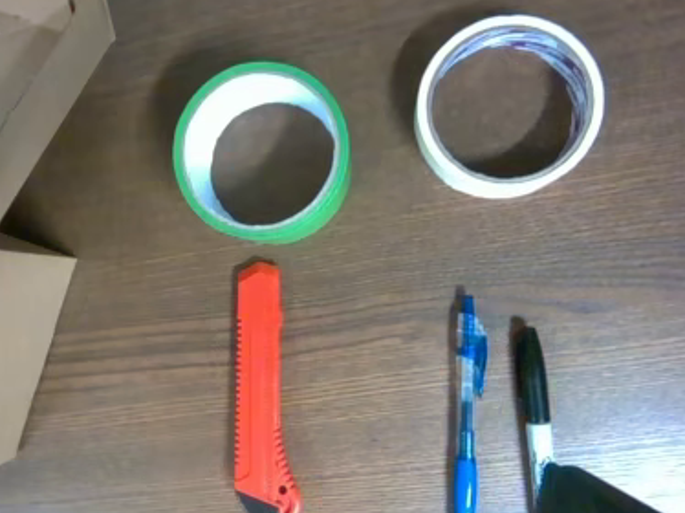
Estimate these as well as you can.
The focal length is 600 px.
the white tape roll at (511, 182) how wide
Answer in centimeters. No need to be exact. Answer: 9 cm
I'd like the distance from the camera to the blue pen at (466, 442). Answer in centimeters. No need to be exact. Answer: 32 cm
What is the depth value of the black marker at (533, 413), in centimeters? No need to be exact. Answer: 31 cm
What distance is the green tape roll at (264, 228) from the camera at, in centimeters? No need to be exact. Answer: 30 cm
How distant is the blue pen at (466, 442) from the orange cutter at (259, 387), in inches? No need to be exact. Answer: 5 in
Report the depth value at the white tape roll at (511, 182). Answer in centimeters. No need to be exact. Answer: 30 cm
